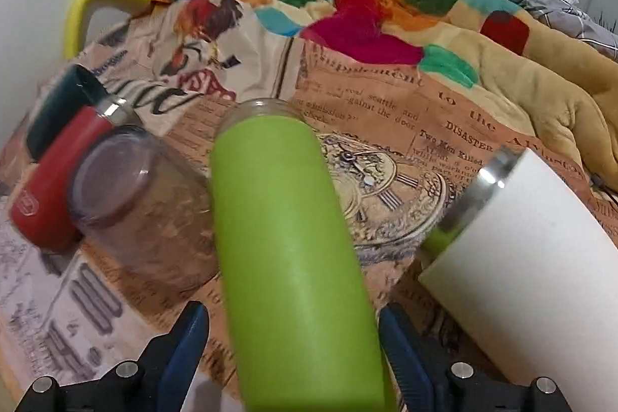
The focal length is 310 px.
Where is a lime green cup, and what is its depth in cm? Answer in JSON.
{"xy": [318, 396], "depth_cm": 9.3}
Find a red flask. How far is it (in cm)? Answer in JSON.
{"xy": [38, 212], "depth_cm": 16.3}
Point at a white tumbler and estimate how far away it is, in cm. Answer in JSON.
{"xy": [527, 271], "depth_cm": 8.5}
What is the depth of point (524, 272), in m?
0.085
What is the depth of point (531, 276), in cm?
8.4
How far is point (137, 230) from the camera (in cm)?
12.3
